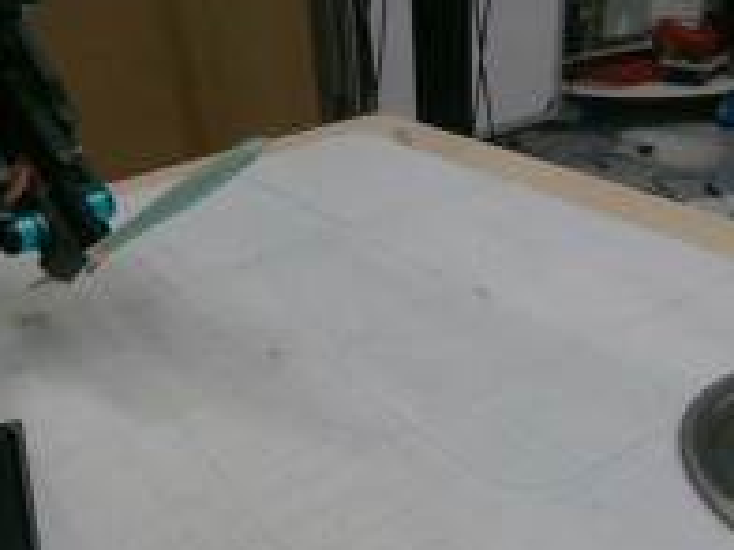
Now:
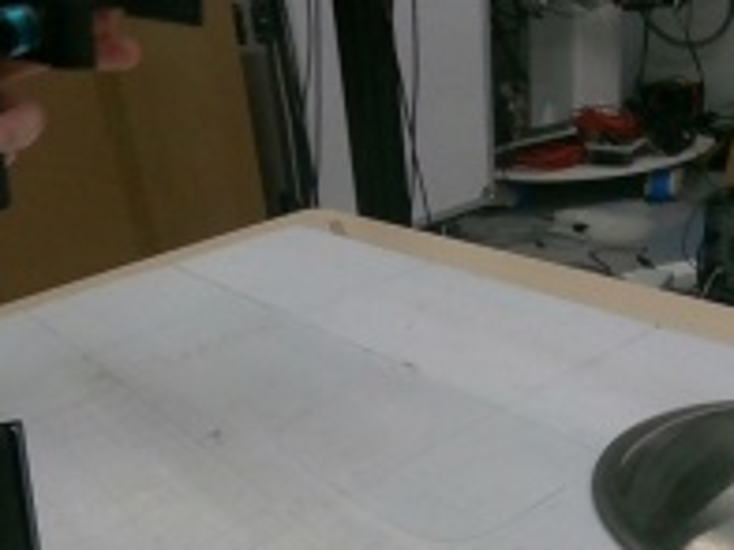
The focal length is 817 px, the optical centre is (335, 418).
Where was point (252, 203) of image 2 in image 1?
[307, 105]
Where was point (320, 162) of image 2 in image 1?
[381, 65]
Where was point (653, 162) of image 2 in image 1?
[731, 83]
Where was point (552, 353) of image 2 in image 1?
[636, 289]
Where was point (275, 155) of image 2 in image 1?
[333, 54]
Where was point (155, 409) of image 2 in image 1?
[210, 322]
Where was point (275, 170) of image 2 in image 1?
[332, 70]
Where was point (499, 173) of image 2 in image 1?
[566, 87]
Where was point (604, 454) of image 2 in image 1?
[694, 405]
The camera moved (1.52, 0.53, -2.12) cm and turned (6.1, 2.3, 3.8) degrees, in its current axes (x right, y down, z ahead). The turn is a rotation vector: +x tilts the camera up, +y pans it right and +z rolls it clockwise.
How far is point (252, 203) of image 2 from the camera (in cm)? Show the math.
In image 1: (307, 105)
Lens distortion: small
Without the rotation = (307, 105) rotated by (-6.1, -2.3, -3.8) degrees = (258, 204)
Shift in x = 258 - 252 = 6 px, too small to triangulate
Depth ~ 224.2 cm
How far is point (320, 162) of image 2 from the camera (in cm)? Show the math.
In image 1: (381, 65)
Lens distortion: small
Without the rotation = (381, 65) rotated by (-6.1, -2.3, -3.8) degrees = (327, 163)
Shift in x = 327 - 320 = 7 px, too small to triangulate
Depth ~ 197.9 cm
